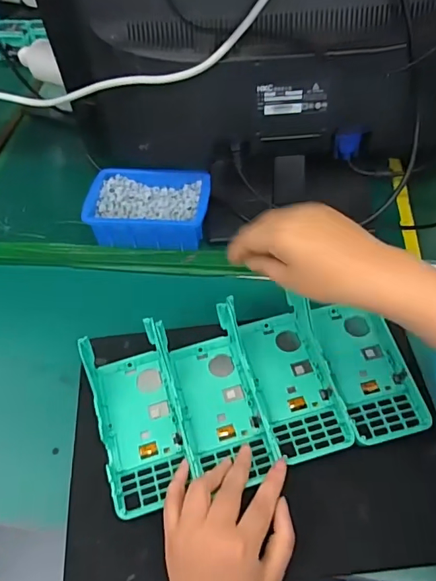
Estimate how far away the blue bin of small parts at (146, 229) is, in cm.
59.3
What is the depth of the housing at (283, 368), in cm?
45.4
